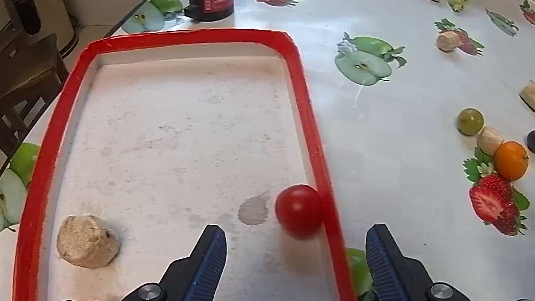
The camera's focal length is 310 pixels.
Prompt: Which of these two is further from the camera: the tray, the tomato at pixel [298, 206]?
Response: tray

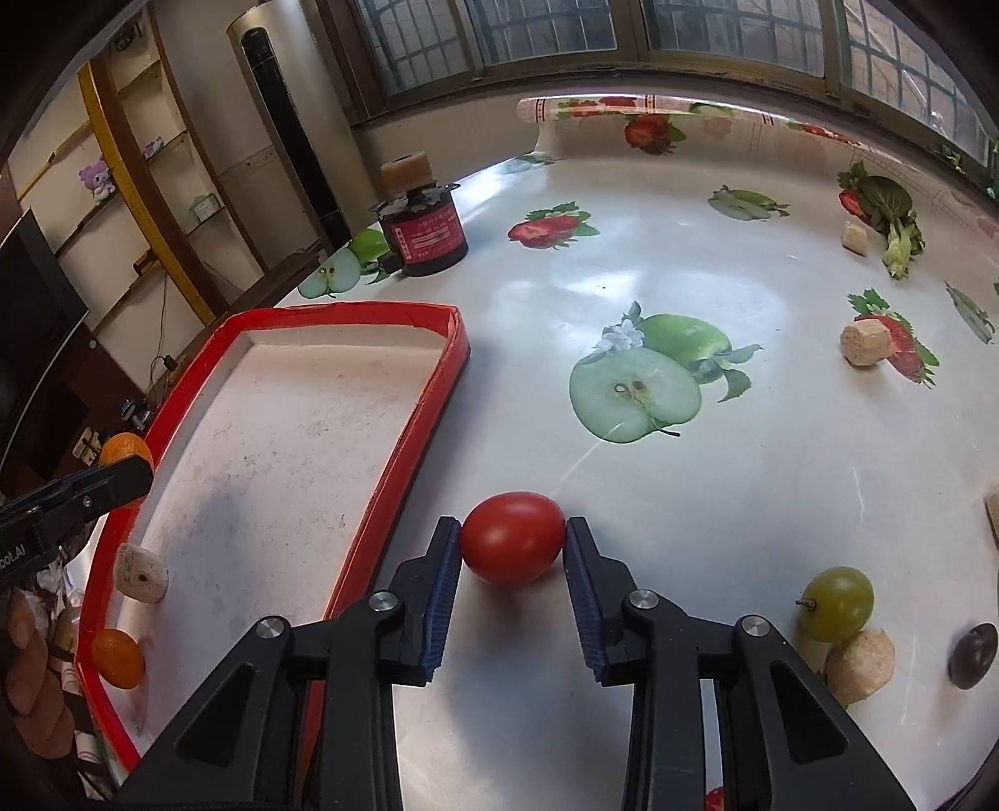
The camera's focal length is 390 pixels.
Prompt: Which of these two is further from the camera: the red tomato at pixel [515, 533], the tray at pixel [289, 440]?
Response: tray

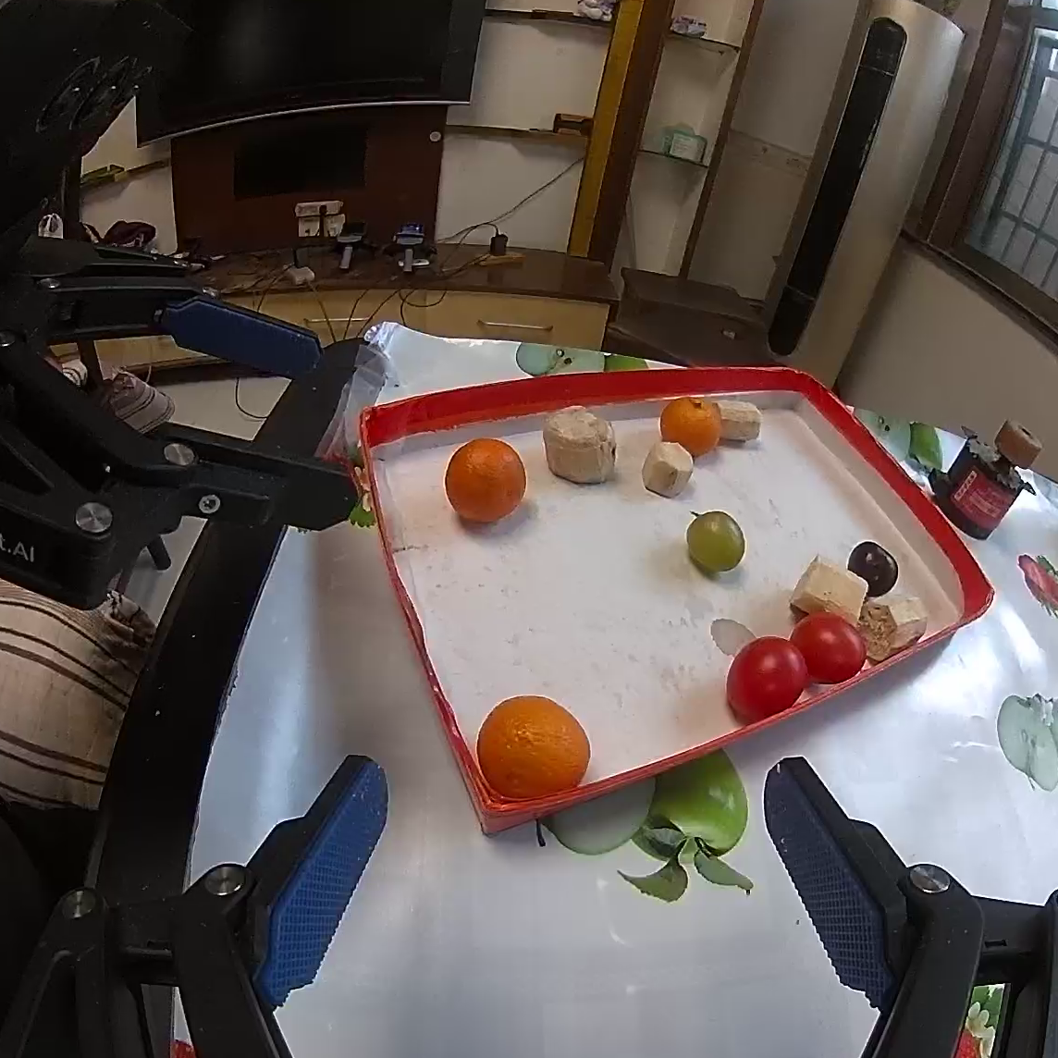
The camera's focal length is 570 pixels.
Prompt: Which of these two is further from the camera: the green fruit at pixel [714, 538], the red label?
Response: red label

